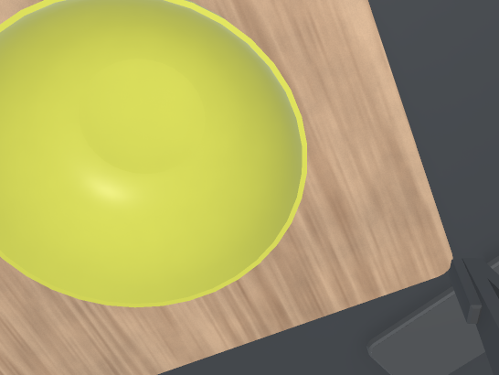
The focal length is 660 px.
how far sideways is the phone from the tool tip
Give it in mm. Answer in a sentence.
Answer: It's 153 mm to the right.
Is the separation between the bowl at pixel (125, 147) and the tool tip below 510 mm?
Answer: yes
In the wrist cam view, is the phone up or down from where the gripper points, and by how much? Give it in mm. Tell me briefly.
Answer: About 272 mm down.
How far must the arm move sideways so the gripper is aligned with the spot at pixel (13, 241)? Give it in mm. Answer in a sentence.
Answer: It comes to 137 mm to the left.
How much farther forward along the gripper's axis is the phone than the fingertips? Give it in mm. Answer in a sentence.
Answer: That'd be 270 mm.
